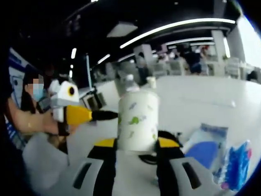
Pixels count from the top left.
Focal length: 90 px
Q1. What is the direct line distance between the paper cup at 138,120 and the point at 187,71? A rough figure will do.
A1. Best guess: 269 cm.

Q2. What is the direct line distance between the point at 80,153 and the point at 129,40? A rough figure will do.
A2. Best guess: 494 cm.

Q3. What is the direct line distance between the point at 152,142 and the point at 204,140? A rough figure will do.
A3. Best guess: 20 cm.

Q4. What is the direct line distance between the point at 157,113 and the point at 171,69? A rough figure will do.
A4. Best guess: 270 cm.

